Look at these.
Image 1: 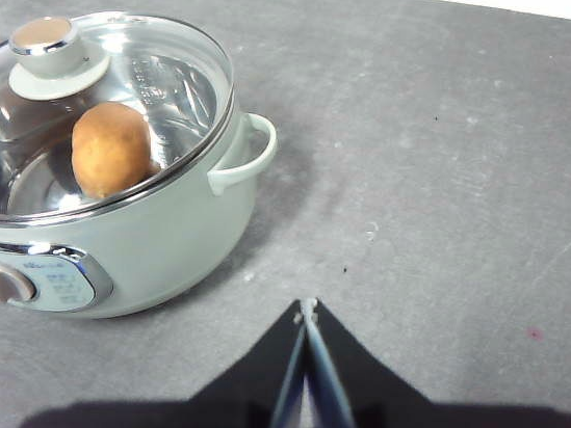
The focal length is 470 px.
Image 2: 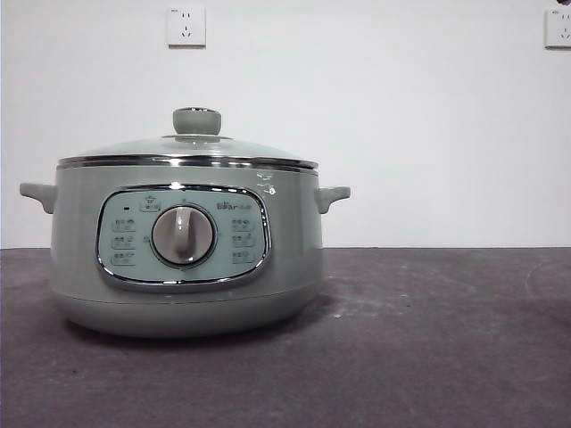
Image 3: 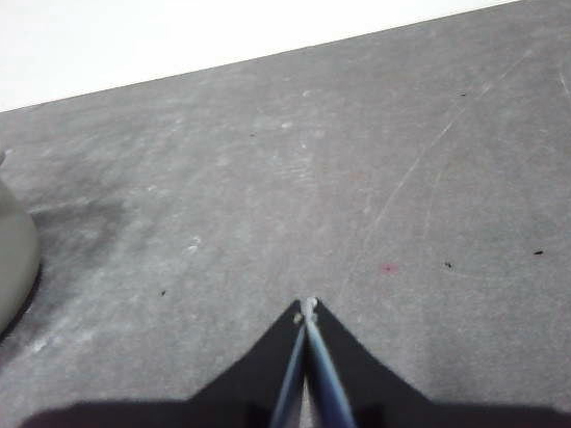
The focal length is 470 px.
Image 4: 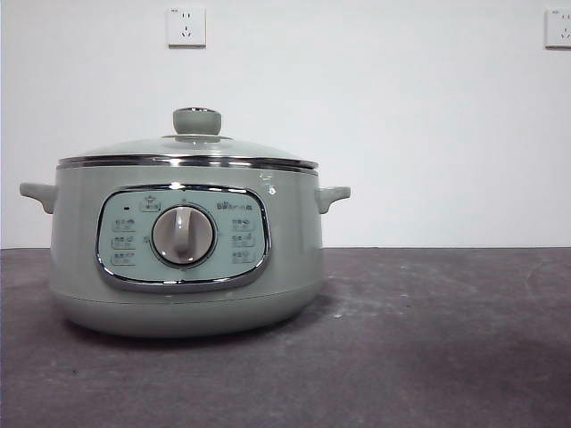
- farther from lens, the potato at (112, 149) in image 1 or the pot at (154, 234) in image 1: the potato
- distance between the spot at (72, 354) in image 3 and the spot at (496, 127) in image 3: 37 cm
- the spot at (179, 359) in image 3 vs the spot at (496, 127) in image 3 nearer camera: the spot at (179, 359) in image 3
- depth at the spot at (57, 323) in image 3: 34 cm
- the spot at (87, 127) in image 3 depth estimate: 67 cm
